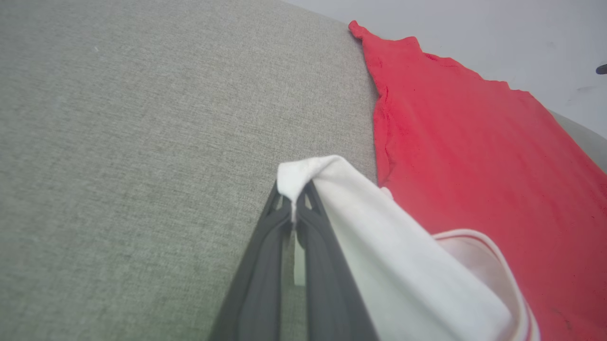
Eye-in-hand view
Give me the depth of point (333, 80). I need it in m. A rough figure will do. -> 0.22
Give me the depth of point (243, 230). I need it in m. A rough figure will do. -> 0.13
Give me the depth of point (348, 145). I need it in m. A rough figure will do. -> 0.18
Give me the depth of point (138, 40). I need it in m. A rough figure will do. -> 0.18
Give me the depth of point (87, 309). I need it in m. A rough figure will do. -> 0.09
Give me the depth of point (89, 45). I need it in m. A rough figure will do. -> 0.17
